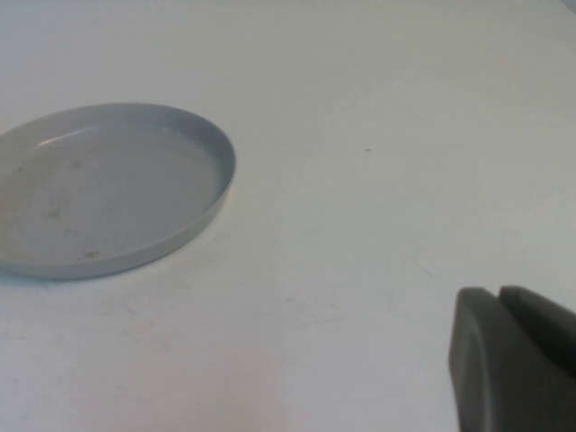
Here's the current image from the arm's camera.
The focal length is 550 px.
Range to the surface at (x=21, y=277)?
34.7 cm
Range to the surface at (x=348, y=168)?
44.3 cm
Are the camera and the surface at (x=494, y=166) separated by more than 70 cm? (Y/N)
N
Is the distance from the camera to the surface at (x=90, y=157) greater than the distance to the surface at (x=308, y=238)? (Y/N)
Y
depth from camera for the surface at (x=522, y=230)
38.4 cm
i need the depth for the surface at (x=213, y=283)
34.2 cm
